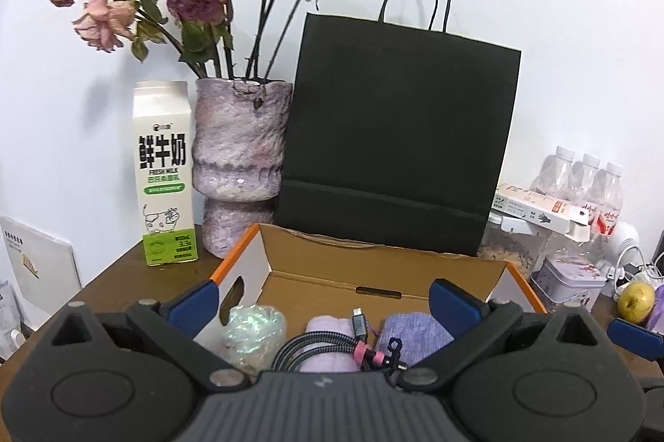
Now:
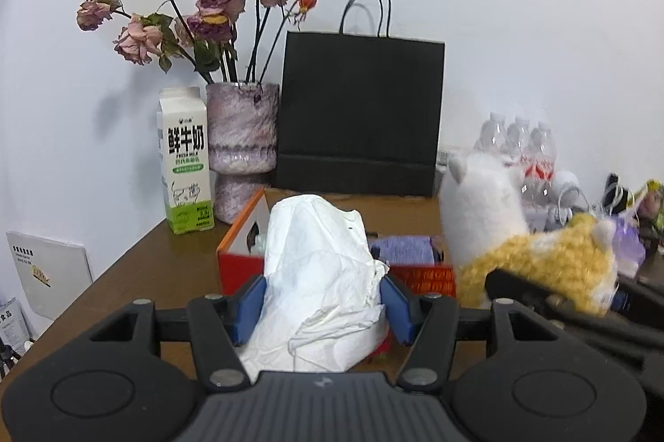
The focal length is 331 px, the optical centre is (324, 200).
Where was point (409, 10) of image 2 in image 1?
[470, 2]
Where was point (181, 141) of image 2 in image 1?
[156, 154]
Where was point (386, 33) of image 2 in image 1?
[442, 28]
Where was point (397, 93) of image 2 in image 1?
[452, 113]
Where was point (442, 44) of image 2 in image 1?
[518, 52]
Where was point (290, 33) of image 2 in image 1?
[309, 16]
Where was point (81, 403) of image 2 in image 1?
on the gripper
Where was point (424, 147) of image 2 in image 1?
[479, 190]
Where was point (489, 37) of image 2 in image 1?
[563, 50]
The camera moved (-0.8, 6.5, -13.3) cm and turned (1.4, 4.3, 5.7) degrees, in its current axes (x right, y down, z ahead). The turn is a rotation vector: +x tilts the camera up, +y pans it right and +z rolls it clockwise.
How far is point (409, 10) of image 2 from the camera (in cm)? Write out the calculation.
Same point in image 1: (470, 2)
Lens distortion: too large to triangulate
Estimated depth ≈ 53.7 cm
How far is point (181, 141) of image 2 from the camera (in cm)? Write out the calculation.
Same point in image 1: (156, 154)
Lens distortion: too large to triangulate
Estimated depth ≈ 46.7 cm
